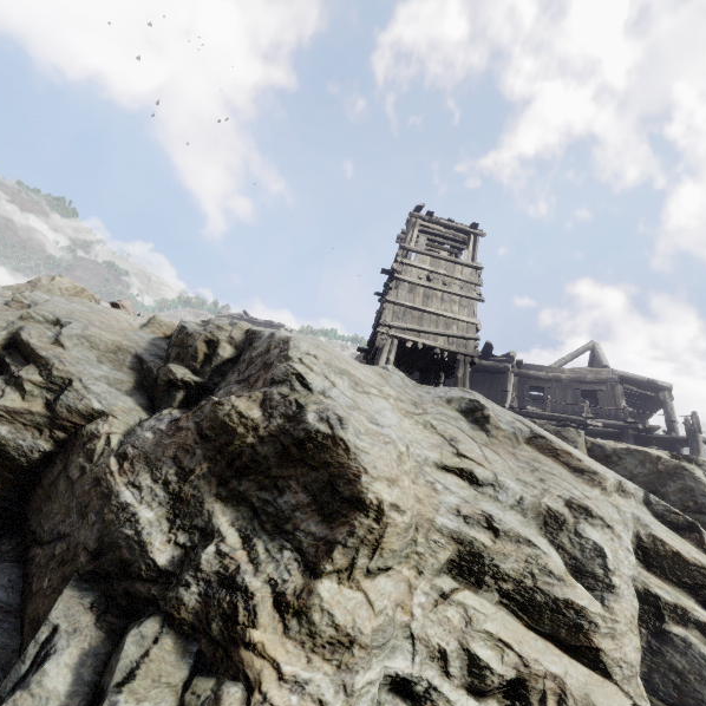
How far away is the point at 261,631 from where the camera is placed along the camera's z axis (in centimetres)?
274

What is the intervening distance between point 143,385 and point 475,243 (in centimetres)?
1396

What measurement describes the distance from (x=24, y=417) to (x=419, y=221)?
47.1 ft

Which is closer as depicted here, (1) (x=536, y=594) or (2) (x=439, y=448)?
(1) (x=536, y=594)

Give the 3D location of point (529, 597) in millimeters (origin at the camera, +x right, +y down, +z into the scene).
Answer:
(1760, 2454, 3781)

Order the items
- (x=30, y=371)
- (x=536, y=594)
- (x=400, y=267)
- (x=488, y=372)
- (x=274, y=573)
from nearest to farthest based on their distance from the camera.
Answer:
(x=274, y=573)
(x=536, y=594)
(x=30, y=371)
(x=400, y=267)
(x=488, y=372)

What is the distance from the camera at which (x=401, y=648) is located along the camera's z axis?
3099mm

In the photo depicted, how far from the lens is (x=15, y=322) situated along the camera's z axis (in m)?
5.91

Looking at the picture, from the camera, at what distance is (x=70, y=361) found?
5355 millimetres

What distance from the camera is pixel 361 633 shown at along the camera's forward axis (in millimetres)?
2733

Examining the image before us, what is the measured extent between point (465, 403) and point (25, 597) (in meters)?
6.18

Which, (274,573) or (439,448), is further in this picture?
(439,448)

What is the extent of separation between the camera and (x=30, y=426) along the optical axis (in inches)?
195

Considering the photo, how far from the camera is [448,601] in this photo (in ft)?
11.6

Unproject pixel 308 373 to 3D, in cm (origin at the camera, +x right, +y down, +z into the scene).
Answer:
(-48, 23, 403)

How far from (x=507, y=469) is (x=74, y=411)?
18.9 feet

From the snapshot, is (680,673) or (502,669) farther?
(680,673)

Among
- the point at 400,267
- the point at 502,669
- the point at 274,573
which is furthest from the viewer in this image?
the point at 400,267

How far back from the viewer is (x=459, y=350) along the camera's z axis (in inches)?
546

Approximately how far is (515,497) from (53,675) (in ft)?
15.1

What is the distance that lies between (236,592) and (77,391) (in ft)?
12.7

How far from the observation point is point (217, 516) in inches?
135

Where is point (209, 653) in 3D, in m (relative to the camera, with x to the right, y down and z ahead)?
(-1.08, 2.25, 2.76)
